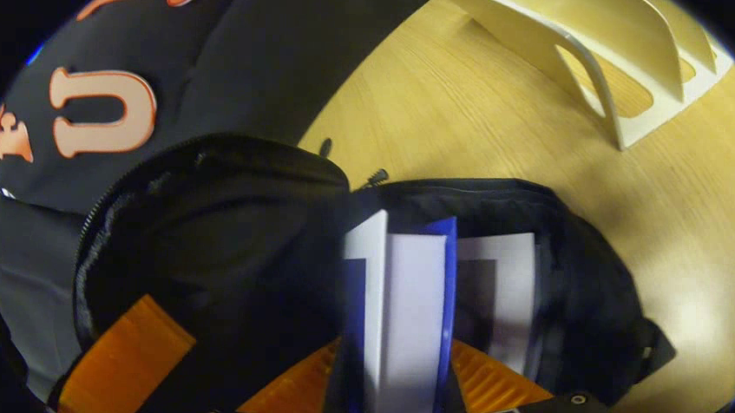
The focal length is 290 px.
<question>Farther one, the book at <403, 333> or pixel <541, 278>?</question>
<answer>Pixel <541, 278>.</answer>
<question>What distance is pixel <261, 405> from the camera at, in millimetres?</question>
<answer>68 mm.</answer>
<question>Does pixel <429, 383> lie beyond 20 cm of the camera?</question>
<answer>No.</answer>
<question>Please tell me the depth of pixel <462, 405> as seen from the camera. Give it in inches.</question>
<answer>2.7 in.</answer>
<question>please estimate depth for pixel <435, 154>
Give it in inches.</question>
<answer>12.3 in.</answer>
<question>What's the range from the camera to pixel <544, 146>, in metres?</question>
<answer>0.204 m.</answer>
